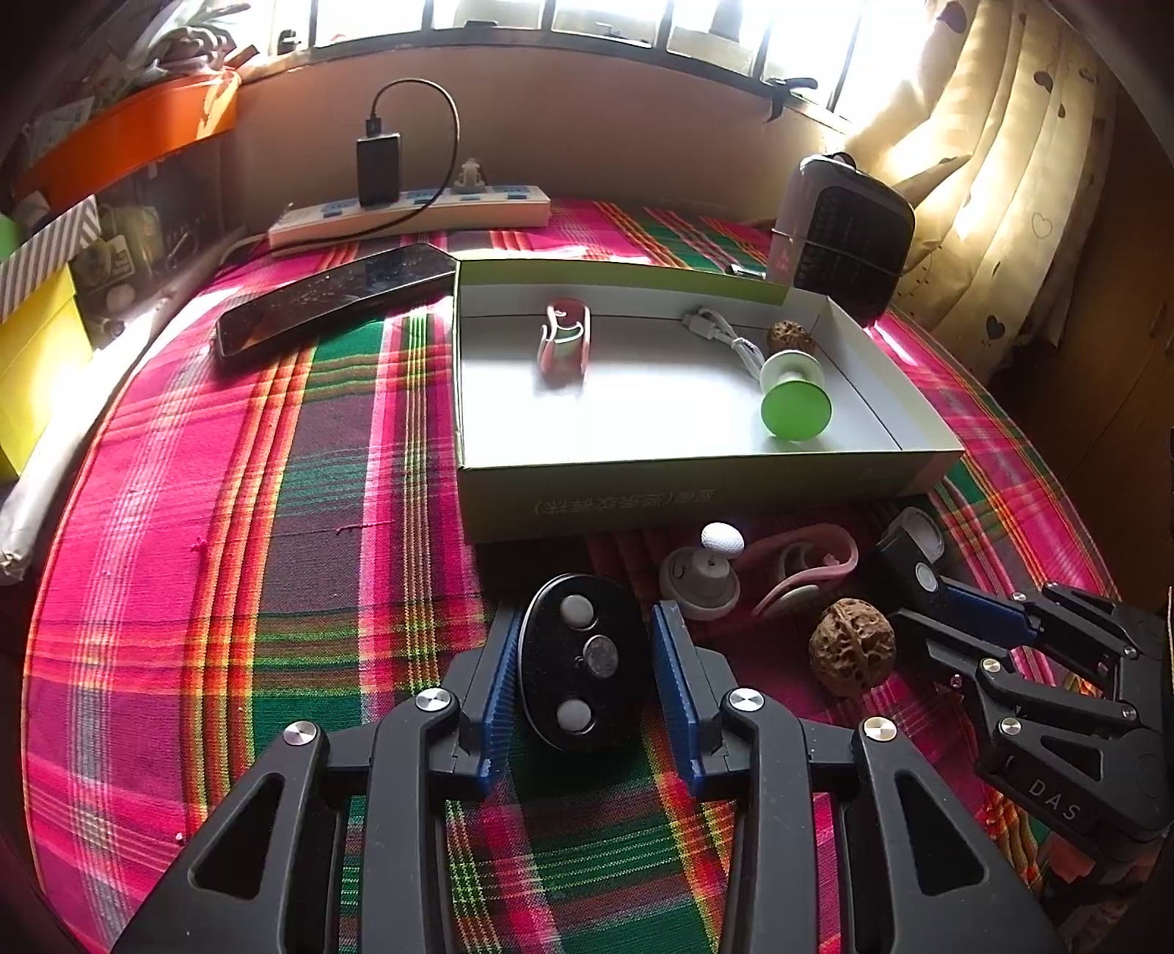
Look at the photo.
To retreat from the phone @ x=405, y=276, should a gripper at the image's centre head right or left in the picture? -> Right
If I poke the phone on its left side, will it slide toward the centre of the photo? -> Yes
